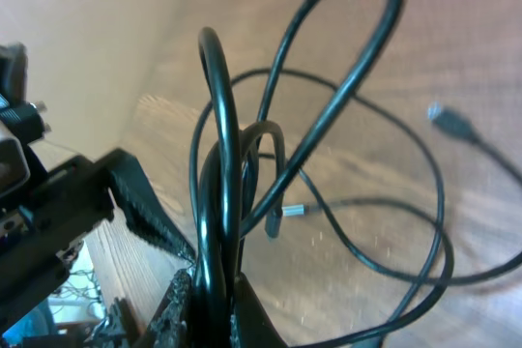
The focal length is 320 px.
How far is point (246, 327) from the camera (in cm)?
6.0
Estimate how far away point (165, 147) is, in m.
0.64
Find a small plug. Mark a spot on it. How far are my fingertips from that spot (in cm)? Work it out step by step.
Where the fingertips would meet: pixel (221, 287), depth ≈ 9.5 cm
Small plug: pixel (447, 119), depth ≈ 25.2 cm
Forward = object depth − fingertip depth = 25.2 − 9.5 = 15.7 cm
Right of the fingertips ≈ 18.3 cm
Down from the fingertips ≈ -7.8 cm
Distance = √(forward² + right² + down²) = √(15.7² + 18.3² + (-7.8)²) = 25.3 cm
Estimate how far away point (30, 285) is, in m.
0.19
